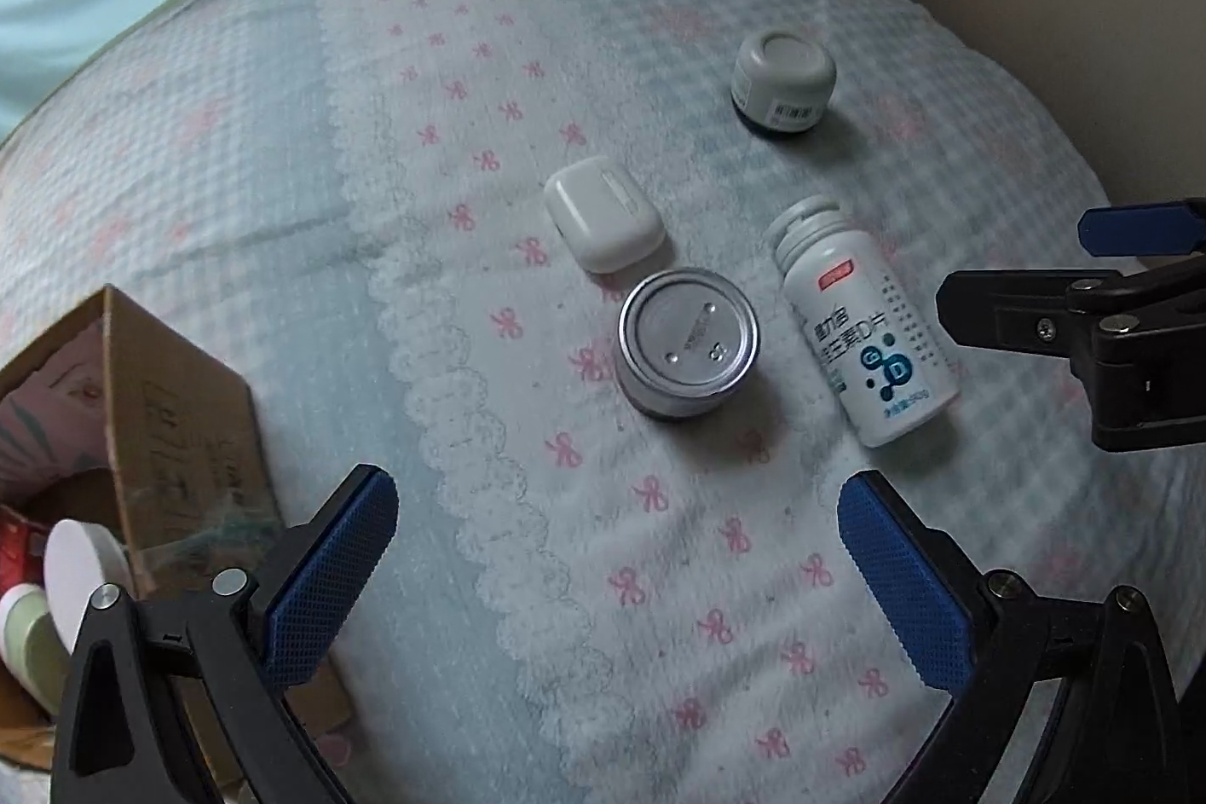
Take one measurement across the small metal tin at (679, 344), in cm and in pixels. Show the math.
Physical size: about 5.4 cm
Edge pixels: (614, 344), (759, 344)
Size in the image = 759 - 614 = 145 px
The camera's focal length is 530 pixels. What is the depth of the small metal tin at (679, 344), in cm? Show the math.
Distance from the camera = focal length * physical size / size in the image = 530 * 5.4 / 145 = 19.7 cm
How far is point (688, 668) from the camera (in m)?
0.170
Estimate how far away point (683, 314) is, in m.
0.193
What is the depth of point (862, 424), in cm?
19.4
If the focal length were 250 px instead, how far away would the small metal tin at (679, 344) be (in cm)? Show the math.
Distance from the camera = focal length * physical size / size in the image = 250 * 5.4 / 145 = 9.3 cm
